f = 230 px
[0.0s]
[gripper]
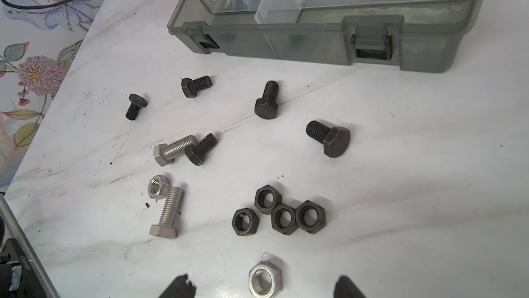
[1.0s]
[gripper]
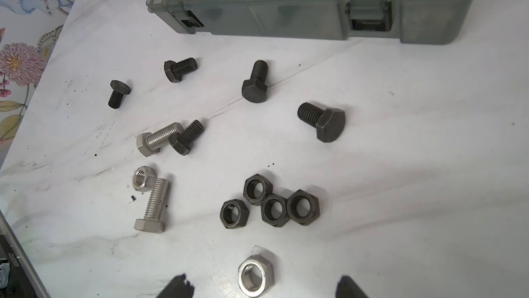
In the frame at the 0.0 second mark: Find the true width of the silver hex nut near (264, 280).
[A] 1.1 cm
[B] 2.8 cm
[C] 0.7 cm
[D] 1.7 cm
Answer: B
